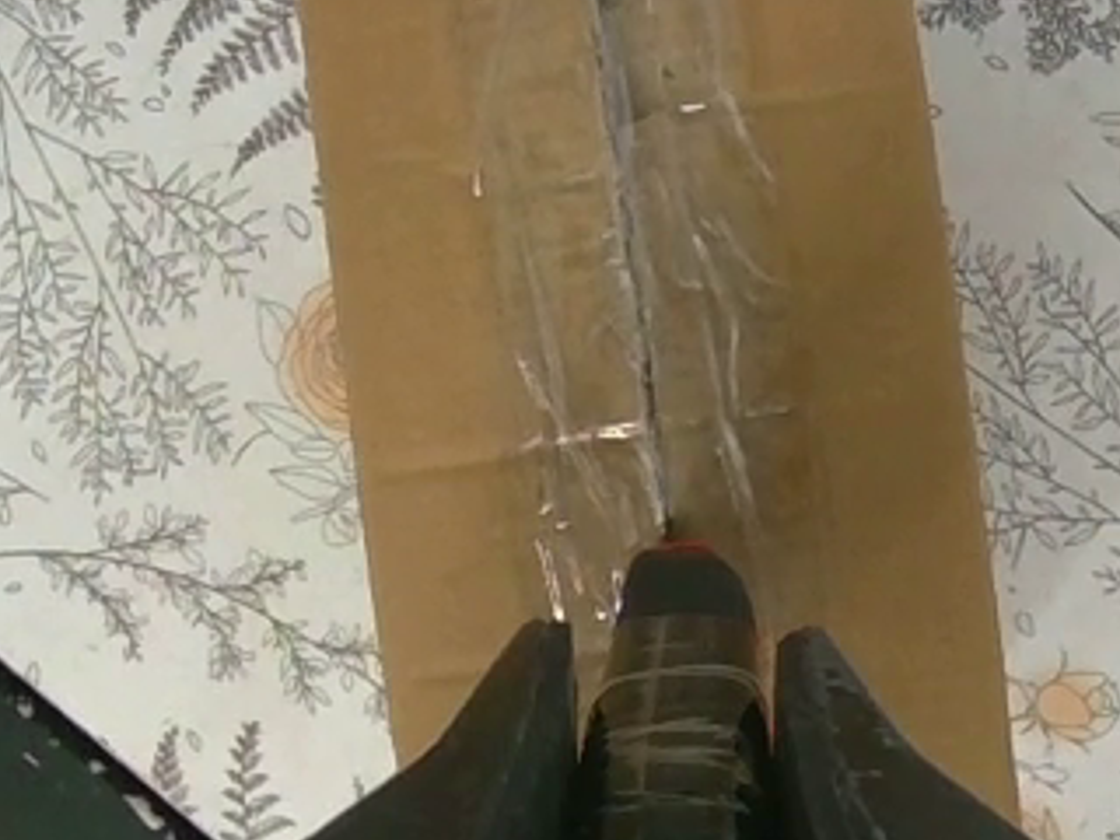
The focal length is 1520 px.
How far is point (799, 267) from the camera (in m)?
0.234
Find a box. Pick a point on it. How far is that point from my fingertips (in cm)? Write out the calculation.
Where the fingertips would meet: at (678, 658), depth ~ 14.9 cm
Box: at (645, 313), depth ~ 23.4 cm
Forward = object depth - fingertip depth = 23.4 - 14.9 = 8.5 cm
Right of the fingertips ~ -0.5 cm
Down from the fingertips ~ -4.3 cm
Total distance = sqrt(forward**2 + right**2 + down**2) = sqrt(8.5**2 + (-0.5)**2 + (-4.3)**2) = 9.5 cm
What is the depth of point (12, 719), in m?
0.365
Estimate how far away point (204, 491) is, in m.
0.363
